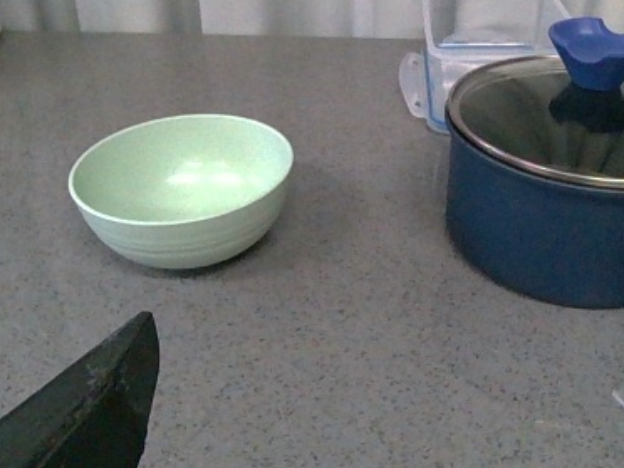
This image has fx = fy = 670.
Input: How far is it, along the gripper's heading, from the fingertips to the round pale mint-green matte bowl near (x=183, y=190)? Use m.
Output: approx. 0.323 m
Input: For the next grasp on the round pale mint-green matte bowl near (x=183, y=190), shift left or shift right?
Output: left
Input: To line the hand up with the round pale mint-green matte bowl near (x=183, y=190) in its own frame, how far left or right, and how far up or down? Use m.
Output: left: 0.135 m / down: 0.169 m
